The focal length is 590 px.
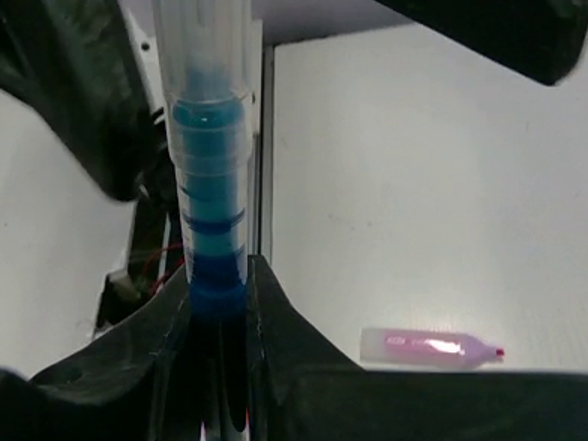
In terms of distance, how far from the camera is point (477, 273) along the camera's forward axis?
49.0 cm

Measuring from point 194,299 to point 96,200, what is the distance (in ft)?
1.783

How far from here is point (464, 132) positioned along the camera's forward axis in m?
0.576

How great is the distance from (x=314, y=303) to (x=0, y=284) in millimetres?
317

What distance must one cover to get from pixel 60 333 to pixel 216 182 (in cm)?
50.0

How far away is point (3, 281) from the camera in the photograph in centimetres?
57.0

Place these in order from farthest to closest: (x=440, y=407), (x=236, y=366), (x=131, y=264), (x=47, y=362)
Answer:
(x=131, y=264) → (x=47, y=362) → (x=236, y=366) → (x=440, y=407)

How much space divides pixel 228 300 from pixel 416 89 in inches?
21.95

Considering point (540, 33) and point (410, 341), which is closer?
point (540, 33)

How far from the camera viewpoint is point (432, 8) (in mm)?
104

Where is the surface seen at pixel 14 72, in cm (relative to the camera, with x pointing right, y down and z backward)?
(-4.3, -2.2, -8.5)

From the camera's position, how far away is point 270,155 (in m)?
0.604

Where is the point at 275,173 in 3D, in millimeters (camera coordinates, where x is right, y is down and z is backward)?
(-19, -48, -590)

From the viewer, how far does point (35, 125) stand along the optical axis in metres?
0.700

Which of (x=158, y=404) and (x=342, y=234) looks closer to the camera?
(x=158, y=404)

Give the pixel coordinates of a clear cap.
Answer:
(204, 62)

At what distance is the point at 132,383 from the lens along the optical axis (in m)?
0.067

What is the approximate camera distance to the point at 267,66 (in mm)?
685
